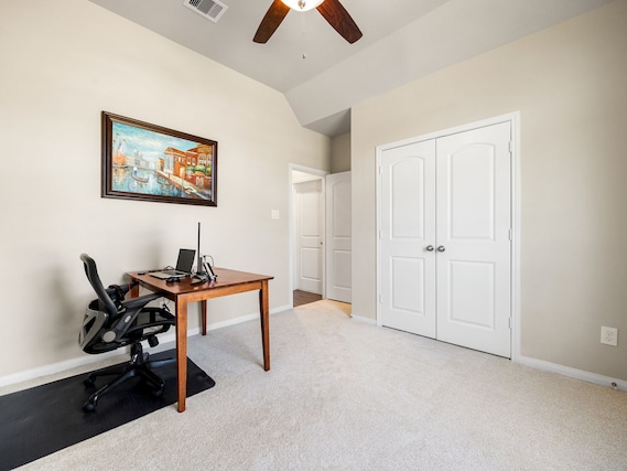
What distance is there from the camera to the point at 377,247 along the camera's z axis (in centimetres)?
330

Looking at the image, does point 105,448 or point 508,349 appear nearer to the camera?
point 105,448

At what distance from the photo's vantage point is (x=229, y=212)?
3.36 m

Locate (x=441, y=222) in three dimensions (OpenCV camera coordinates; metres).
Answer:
(1.30, -0.13, 2.79)

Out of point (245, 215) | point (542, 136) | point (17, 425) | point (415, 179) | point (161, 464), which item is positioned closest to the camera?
point (161, 464)

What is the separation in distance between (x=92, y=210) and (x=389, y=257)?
2956mm

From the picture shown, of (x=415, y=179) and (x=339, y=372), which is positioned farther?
(x=415, y=179)

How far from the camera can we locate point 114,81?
252 cm

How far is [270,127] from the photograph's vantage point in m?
3.77

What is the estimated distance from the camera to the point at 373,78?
3148 mm

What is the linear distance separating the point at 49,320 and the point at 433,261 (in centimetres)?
345

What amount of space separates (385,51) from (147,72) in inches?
94.7

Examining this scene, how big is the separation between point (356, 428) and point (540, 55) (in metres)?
3.09

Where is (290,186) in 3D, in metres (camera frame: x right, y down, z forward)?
(-0.33, -0.70, 4.01)

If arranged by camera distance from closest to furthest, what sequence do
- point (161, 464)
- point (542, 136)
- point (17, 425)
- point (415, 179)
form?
point (161, 464) → point (17, 425) → point (542, 136) → point (415, 179)

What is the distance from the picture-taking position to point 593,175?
202 centimetres

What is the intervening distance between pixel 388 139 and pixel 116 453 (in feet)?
11.2

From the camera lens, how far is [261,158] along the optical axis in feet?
12.1

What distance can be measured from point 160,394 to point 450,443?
1824mm

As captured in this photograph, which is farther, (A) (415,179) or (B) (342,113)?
(B) (342,113)

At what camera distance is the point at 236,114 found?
342cm

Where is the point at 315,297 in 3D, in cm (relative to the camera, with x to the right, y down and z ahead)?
(4, 107, 475)

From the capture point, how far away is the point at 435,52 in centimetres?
267
